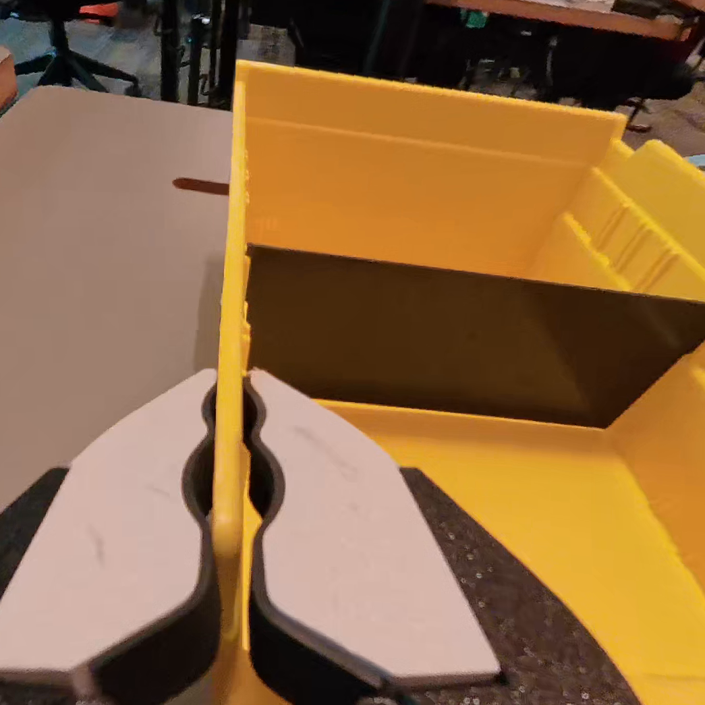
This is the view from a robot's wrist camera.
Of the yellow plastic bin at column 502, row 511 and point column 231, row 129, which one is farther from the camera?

point column 231, row 129

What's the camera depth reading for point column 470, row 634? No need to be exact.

7cm

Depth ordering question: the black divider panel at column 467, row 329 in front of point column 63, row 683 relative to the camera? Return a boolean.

false

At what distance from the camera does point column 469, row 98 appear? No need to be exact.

32cm

